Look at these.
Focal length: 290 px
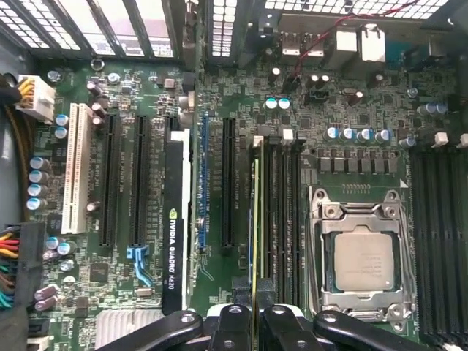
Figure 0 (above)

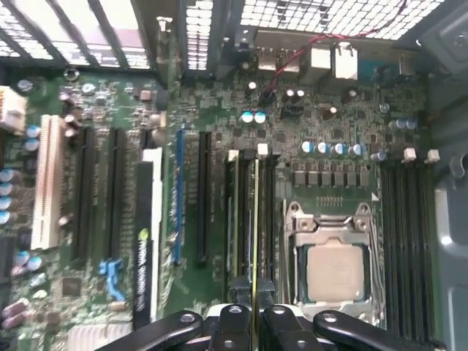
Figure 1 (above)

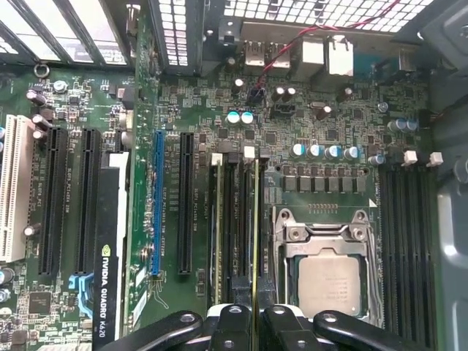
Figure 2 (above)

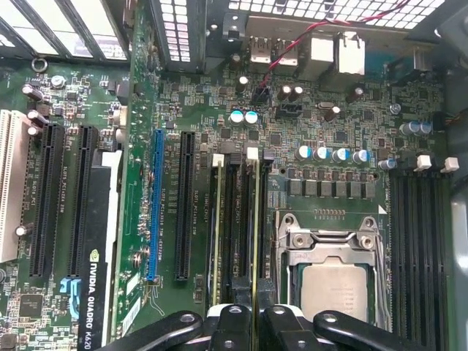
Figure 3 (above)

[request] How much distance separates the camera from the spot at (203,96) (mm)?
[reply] 192 mm
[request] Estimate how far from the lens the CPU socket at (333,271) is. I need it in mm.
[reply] 183 mm
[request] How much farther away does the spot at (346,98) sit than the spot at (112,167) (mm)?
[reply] 88 mm
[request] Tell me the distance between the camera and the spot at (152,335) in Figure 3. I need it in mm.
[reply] 92 mm
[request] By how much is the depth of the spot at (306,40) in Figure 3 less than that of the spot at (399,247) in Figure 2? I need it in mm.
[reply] 29 mm
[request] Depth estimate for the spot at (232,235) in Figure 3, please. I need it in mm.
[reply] 182 mm
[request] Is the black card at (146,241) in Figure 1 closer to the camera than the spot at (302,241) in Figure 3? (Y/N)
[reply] Y
